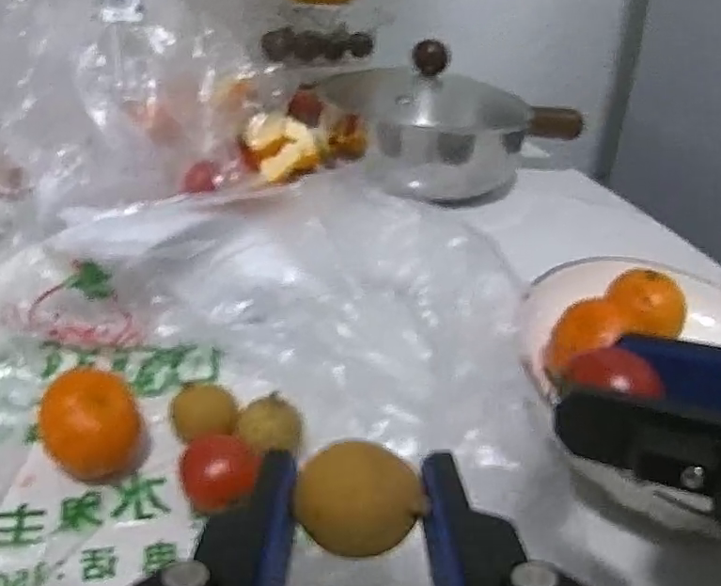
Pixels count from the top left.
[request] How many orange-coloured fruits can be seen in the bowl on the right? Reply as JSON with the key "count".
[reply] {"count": 2}
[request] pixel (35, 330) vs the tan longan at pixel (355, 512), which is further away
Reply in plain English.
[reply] Of pixel (35, 330) and the tan longan at pixel (355, 512), the one farther from the camera is pixel (35, 330).
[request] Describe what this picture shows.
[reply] A gripper holds a small round brown fruit over a table covered with plastic bags, with more fruit on the left, a bowl of fruit on the right and a metal pot with a lid at the back.
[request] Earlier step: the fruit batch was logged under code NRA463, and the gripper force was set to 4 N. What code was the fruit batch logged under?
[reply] NRA463
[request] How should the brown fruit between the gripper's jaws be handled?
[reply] Hold it gently but securely, so it is neither crushed nor dropped.
